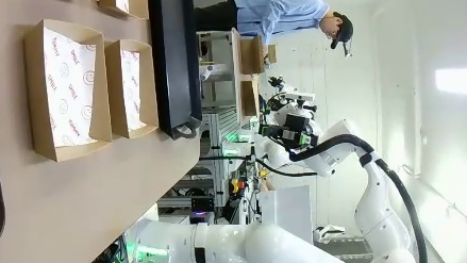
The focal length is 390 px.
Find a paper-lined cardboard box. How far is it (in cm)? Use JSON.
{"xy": [121, 84], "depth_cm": 54.3}
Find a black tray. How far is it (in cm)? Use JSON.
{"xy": [178, 30], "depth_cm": 85.6}
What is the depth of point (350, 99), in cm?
443.9
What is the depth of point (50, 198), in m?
0.412
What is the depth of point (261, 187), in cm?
294.2
